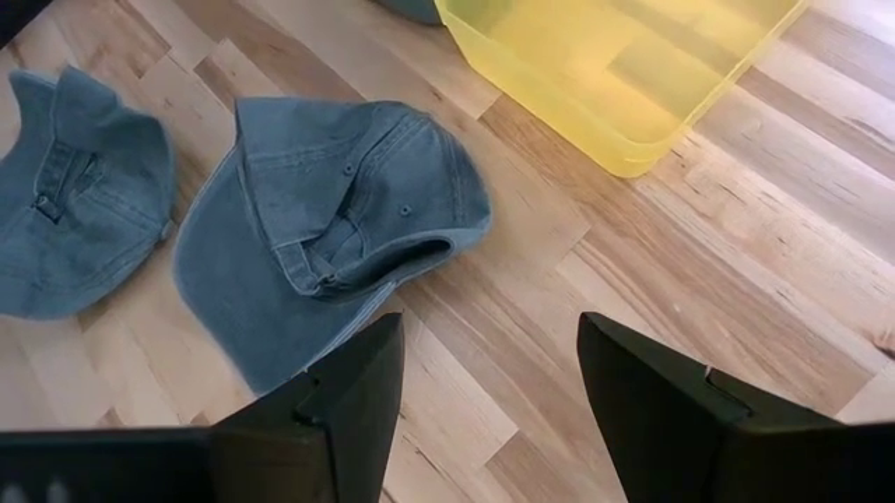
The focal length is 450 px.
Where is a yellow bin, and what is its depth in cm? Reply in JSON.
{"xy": [617, 67], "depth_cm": 33.0}
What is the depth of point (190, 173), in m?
0.394
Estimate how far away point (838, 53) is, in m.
0.298
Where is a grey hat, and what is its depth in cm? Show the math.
Pixel: (340, 204)
Opposite edges: (185, 300), (429, 118)
Apparent size = √((429 - 185)² + (300 - 118)²) = 304 px
Real size ≈ 22.6 cm
Depth = focal length · real size / apparent size = 450 · 22.6 / 304 = 33.5 cm
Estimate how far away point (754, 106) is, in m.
0.302
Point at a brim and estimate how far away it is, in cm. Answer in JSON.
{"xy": [277, 329], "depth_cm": 32.4}
